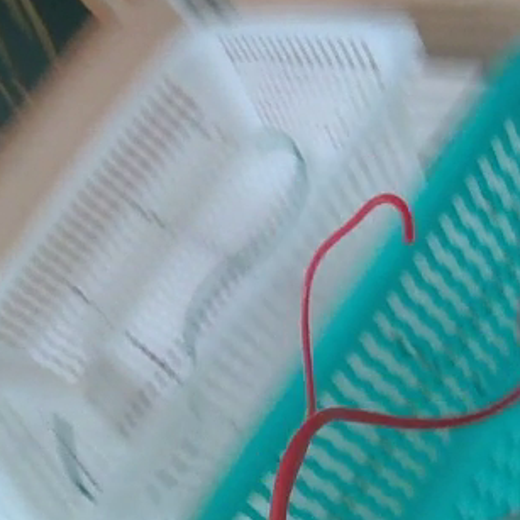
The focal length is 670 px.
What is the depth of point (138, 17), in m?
0.691
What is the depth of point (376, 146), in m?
0.369
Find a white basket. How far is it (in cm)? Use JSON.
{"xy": [117, 358], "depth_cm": 54.5}
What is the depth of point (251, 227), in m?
0.519
